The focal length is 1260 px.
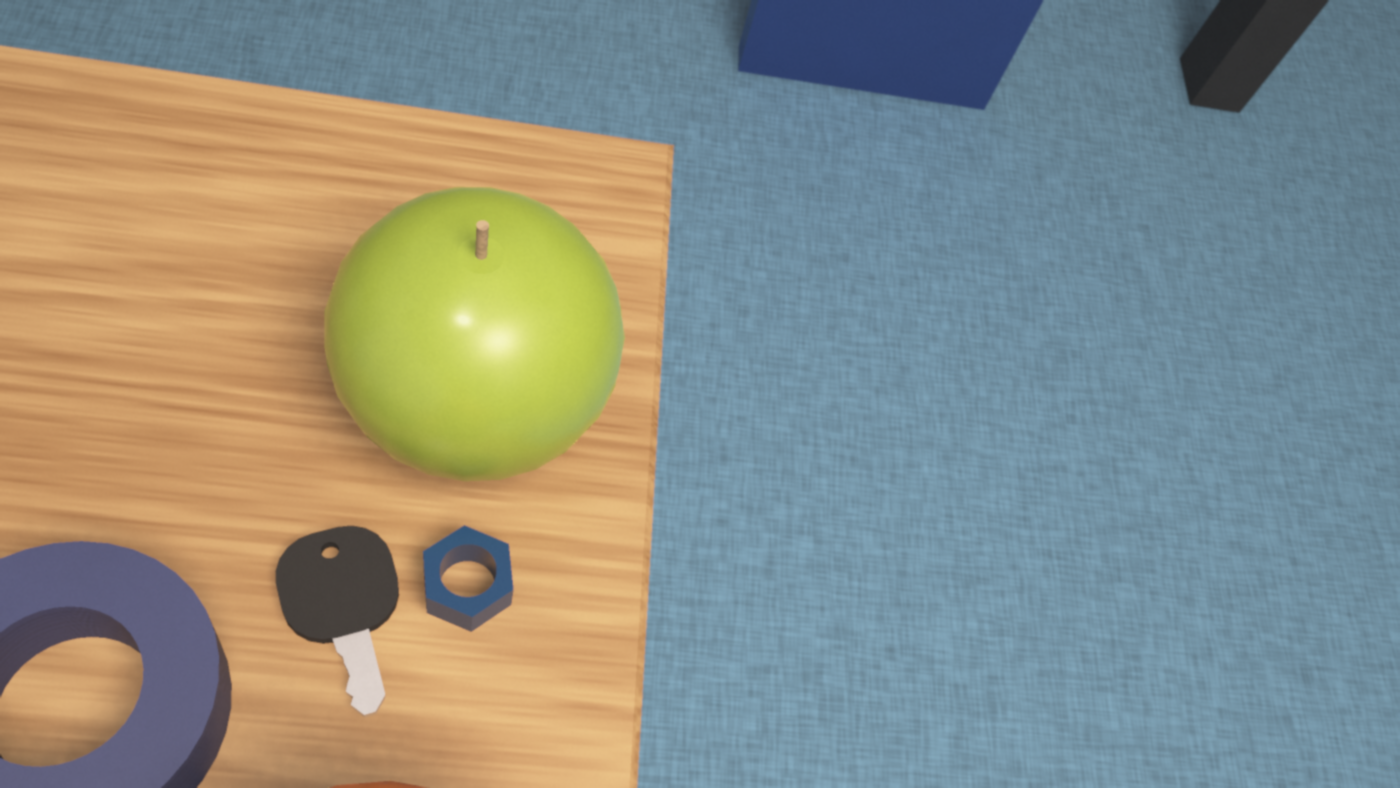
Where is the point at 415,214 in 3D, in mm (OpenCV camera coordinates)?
(-61, -39, 270)

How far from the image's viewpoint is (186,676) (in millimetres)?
251

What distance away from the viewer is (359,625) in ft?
0.914

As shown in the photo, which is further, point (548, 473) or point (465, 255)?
point (548, 473)

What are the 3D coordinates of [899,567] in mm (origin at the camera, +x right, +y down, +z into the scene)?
(207, 180, 1306)

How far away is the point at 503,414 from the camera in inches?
10.33

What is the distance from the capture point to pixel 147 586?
0.849ft

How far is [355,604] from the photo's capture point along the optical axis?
281 millimetres

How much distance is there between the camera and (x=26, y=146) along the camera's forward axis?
0.329 m

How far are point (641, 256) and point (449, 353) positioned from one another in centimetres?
10.2

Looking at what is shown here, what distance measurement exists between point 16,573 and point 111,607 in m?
0.021

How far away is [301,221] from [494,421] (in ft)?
0.351

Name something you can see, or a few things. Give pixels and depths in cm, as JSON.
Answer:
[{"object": "key", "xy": [341, 601], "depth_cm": 28.1}]

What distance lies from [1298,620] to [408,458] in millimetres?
1320

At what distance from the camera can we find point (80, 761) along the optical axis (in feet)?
0.788

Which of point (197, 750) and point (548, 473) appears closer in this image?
point (197, 750)

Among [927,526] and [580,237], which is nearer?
[580,237]

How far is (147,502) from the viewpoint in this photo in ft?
0.942
